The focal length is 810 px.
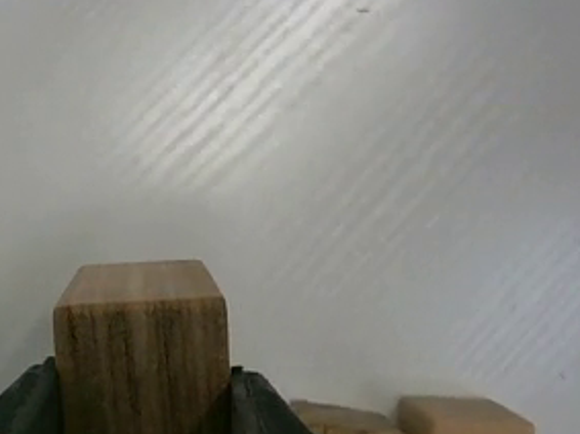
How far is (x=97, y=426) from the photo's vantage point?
13.4 cm

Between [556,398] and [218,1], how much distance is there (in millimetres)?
162

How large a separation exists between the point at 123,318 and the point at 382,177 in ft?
0.439

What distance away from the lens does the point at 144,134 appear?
0.239 m

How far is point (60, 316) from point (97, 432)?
2.1 cm

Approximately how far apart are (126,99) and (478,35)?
0.353 feet

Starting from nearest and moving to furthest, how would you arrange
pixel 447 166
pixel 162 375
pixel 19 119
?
pixel 162 375 < pixel 19 119 < pixel 447 166

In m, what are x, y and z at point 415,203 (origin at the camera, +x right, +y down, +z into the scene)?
(0.037, -0.004, 0.253)

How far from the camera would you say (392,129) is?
251 millimetres

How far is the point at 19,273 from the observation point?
23.3cm

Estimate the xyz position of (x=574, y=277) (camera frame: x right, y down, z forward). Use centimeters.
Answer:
(8.8, 1.9, 26.2)

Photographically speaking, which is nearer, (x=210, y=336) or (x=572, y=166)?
(x=210, y=336)

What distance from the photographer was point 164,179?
240 mm

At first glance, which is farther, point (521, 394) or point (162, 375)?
point (521, 394)

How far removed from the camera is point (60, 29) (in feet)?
0.768

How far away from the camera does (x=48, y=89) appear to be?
0.767 feet

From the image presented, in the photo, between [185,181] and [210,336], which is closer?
[210,336]

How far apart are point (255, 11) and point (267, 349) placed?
10.1 cm

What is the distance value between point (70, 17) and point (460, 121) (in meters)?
0.121

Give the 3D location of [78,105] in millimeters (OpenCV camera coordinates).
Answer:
(-63, -33, 235)

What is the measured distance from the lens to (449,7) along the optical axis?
254mm

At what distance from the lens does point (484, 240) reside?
0.257 meters

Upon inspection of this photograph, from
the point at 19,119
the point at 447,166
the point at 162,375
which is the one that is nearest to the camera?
the point at 162,375
